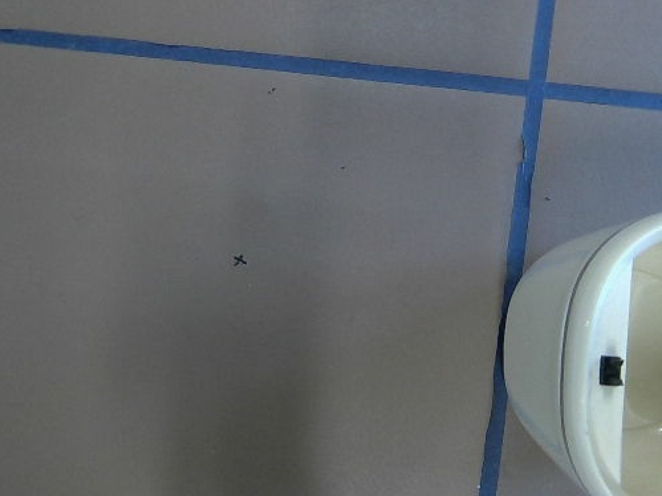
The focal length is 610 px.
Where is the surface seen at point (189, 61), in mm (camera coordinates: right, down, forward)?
(-88, -116, 385)

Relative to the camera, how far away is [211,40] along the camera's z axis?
386mm

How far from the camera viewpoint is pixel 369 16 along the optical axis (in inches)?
15.10

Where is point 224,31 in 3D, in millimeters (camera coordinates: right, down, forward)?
(-66, -135, 386)

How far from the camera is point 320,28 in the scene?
384 mm

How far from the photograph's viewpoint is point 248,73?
15.10 inches

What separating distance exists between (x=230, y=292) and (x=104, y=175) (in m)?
0.11

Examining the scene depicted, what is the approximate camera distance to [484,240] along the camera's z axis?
0.37 metres

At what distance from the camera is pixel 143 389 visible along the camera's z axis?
37.5 centimetres

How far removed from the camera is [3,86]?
0.39 m

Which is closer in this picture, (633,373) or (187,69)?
(633,373)

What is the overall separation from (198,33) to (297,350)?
0.21 metres

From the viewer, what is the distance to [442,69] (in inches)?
14.96

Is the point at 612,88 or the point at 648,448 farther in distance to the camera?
the point at 612,88

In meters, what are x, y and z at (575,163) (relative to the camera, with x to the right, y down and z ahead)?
(0.147, -0.051, 0.374)

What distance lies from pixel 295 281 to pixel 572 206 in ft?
0.57

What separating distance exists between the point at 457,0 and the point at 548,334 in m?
0.23

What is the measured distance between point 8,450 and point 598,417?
340mm

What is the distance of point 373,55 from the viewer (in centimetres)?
38.2

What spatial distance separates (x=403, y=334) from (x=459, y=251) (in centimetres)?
6.1
